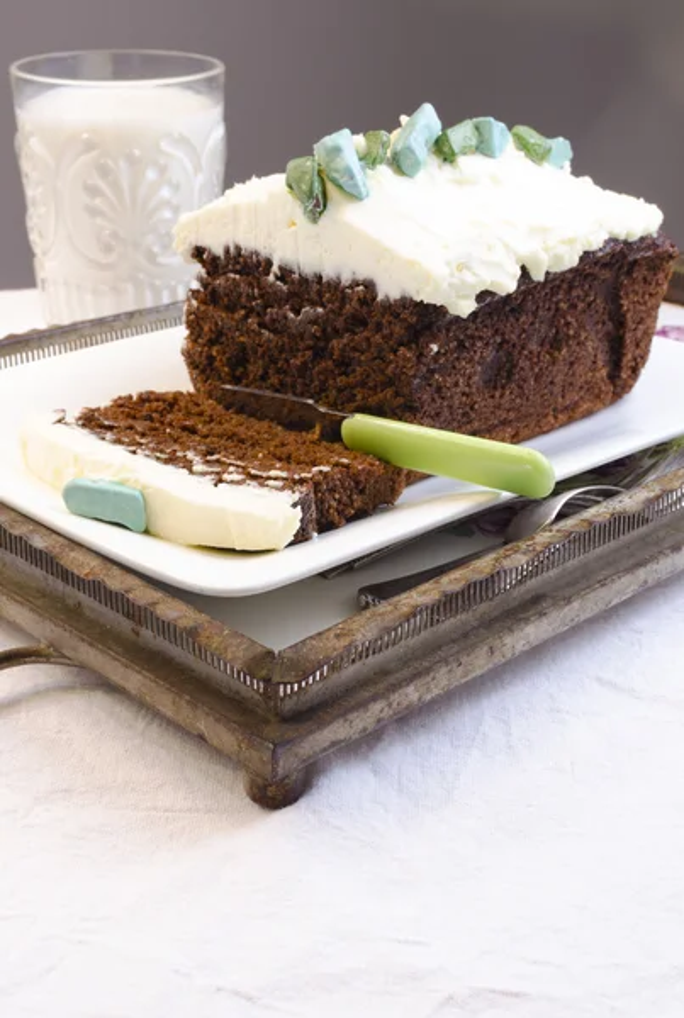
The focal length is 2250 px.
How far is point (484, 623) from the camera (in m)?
0.644
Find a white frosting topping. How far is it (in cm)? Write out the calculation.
Pixel: (430, 228)
Endpoints: (175, 234), (661, 221)
Apparent size = sqrt((661 - 175)^2 + (234 - 221)^2) = 486 px
Real size: about 16.2 cm
Distance from the camera = focal length * real size / apparent size = 2250 * 16.2 / 486 = 75.0 cm
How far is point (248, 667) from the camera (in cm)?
59.3
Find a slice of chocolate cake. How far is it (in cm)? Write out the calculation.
Pixel: (209, 470)
Endpoints: (22, 440), (392, 501)
Apparent size = sqrt((392 - 22)^2 + (501 - 440)^2) = 375 px
Real size: about 11.6 cm
Distance from the camera = focal length * real size / apparent size = 2250 * 11.6 / 375 = 69.6 cm
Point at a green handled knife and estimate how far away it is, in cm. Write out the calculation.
Pixel: (404, 443)
Endpoints: (224, 396), (554, 481)
Apparent size = sqrt((554 - 224)^2 + (481 - 396)^2) = 341 px
Real size: about 10.6 cm
Distance from the camera = focal length * real size / apparent size = 2250 * 10.6 / 341 = 69.9 cm
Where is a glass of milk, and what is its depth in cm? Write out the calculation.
Pixel: (116, 172)
Endpoints: (89, 318), (133, 53)
Apparent size = sqrt((133 - 89)^2 + (318 - 53)^2) = 269 px
Real size: about 11.4 cm
Distance from the camera = focal length * real size / apparent size = 2250 * 11.4 / 269 = 95.4 cm
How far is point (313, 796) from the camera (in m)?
0.611
